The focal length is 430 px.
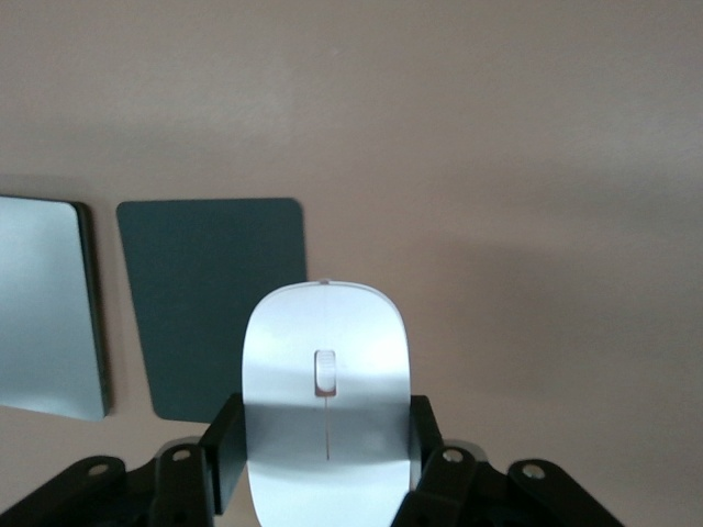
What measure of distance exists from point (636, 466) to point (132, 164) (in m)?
0.47

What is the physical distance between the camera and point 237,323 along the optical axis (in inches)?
14.15

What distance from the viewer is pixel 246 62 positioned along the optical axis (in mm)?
304

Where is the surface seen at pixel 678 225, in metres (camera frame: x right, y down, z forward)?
(0.219, -0.029, 0.286)

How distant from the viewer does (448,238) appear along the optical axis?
12.34 inches

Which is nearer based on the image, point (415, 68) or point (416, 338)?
point (415, 68)

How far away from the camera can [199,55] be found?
12.11 inches

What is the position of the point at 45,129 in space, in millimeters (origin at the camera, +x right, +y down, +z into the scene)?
(-252, -113, 343)

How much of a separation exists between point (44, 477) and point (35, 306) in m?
0.21

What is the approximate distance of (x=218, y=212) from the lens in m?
0.34

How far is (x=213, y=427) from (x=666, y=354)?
1.069 feet

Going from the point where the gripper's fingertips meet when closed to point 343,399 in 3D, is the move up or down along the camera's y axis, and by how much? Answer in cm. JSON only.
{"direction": "up", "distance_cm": 1.9}

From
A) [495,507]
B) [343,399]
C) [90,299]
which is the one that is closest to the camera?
[495,507]

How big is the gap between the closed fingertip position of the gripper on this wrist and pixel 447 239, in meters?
0.19

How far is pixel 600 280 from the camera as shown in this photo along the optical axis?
0.30 metres

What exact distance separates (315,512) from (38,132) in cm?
37.0

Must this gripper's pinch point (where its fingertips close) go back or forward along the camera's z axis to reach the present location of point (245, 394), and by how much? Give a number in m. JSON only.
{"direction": "back", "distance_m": 0.022}

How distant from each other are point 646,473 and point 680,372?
0.09m

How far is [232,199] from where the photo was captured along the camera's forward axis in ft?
1.09

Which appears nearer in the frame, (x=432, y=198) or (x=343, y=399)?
(x=343, y=399)

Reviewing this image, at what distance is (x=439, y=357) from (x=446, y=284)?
0.200 feet

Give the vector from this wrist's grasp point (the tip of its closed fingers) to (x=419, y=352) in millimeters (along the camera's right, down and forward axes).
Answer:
(62, 6, 178)

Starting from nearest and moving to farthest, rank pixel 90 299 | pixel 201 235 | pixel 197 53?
pixel 197 53 → pixel 201 235 → pixel 90 299

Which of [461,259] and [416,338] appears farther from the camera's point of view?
[416,338]

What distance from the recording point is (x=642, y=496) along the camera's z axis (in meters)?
0.34

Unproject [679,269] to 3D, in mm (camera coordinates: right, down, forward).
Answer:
(225, 1, 293)

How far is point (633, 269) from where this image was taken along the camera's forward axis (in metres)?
0.30
